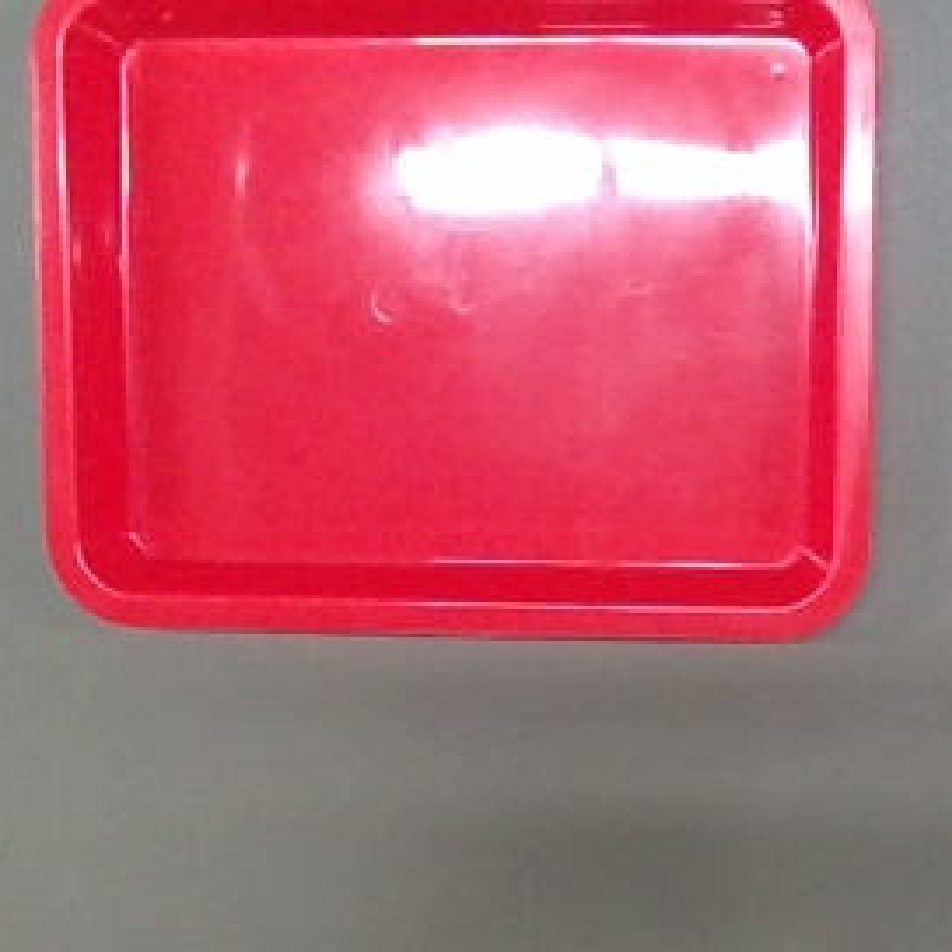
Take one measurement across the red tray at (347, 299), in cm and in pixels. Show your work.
Real size ≈ 32.8 cm
Edge pixels: (40, 299), (873, 299)
Apparent size = 873 − 40 = 833 px
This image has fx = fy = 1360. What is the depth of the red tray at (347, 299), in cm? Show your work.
Distance from the camera = focal length × real size / apparent size = 1360 × 32.8 / 833 = 53.6 cm
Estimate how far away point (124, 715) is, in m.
0.582
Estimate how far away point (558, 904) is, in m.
0.579
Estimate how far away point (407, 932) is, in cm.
58.4
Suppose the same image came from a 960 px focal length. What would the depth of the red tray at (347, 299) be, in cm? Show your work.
Distance from the camera = focal length × real size / apparent size = 960 × 32.8 / 833 = 37.8 cm
